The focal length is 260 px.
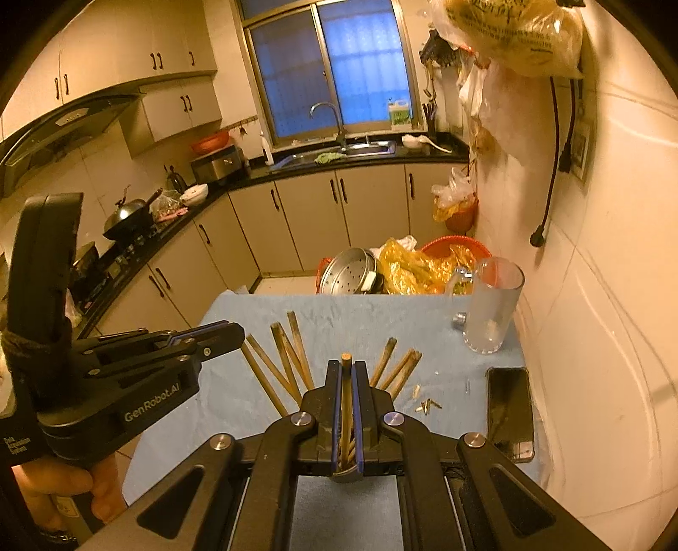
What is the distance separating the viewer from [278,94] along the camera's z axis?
149.4cm

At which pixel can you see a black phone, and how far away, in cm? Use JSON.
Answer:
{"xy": [509, 411], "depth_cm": 30.7}

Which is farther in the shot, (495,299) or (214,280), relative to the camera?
(214,280)

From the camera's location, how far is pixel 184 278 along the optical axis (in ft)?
3.855

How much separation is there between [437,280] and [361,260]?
27.5 centimetres

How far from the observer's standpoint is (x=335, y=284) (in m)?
0.965

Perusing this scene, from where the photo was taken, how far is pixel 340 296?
56.5cm

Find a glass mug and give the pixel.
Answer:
(492,310)

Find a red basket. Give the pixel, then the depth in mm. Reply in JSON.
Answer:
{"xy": [462, 250], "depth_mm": 823}

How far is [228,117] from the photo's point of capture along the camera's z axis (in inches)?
60.54

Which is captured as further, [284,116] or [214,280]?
[284,116]

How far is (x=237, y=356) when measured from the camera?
489 millimetres

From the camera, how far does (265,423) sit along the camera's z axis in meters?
0.376

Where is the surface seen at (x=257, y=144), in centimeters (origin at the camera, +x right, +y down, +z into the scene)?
(-66.9, -120.1, 169.1)

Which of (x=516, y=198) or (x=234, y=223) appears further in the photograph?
(x=234, y=223)

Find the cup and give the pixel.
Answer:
(348, 474)

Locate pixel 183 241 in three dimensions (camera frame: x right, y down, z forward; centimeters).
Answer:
(-82.8, -30.0, 114.6)

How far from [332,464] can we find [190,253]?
142.2 cm

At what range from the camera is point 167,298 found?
3.481 ft

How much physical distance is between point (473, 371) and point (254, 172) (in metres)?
1.696

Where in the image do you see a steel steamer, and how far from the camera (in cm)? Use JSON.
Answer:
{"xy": [348, 271], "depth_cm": 95.3}

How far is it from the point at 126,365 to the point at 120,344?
0.174ft

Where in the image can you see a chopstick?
(346, 403)
